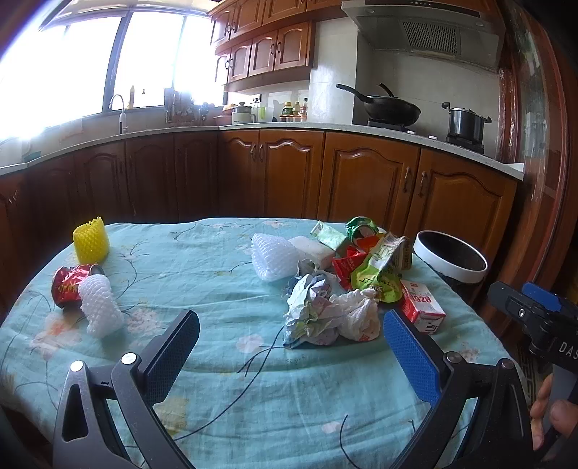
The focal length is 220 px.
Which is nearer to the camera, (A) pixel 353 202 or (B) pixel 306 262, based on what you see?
(B) pixel 306 262

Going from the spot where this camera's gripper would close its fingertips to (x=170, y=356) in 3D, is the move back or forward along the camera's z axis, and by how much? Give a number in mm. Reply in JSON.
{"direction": "back", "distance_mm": 56}

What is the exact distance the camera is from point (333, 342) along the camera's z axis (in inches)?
10.26

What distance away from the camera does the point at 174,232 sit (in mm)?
515

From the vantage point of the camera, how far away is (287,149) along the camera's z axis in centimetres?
125.7

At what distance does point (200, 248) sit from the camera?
456mm

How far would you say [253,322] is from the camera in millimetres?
290

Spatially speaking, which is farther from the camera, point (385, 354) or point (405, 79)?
point (405, 79)

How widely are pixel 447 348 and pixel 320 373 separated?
176 mm

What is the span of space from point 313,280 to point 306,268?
0.261ft

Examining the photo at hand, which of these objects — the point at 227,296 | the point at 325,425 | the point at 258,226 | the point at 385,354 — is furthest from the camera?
the point at 258,226

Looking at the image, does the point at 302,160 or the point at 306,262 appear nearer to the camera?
the point at 306,262

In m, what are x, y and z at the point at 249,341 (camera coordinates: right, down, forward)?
(-0.051, 0.117, 0.259)

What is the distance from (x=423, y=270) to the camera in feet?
1.282

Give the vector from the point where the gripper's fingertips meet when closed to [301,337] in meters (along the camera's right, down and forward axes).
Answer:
(0.012, 0.072, 0.120)

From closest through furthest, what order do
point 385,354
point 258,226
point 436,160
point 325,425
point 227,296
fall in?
point 325,425 < point 385,354 < point 227,296 < point 258,226 < point 436,160

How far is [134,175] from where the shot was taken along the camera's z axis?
1.186 meters

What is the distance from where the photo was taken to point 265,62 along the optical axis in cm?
140.9

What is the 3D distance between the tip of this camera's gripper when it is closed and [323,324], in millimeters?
126

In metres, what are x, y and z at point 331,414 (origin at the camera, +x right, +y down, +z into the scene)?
(0.039, 0.163, 0.174)

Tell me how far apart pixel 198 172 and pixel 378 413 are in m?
1.808

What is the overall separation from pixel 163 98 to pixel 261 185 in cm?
125.1

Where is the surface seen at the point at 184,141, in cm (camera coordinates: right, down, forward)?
(-77.7, -76.7, 140.4)

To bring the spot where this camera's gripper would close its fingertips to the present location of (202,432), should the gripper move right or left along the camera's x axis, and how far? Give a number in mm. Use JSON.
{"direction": "left", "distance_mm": 82}

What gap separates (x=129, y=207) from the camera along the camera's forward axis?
3.679 feet

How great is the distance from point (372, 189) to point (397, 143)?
26.1 centimetres

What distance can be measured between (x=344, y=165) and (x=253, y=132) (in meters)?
0.706
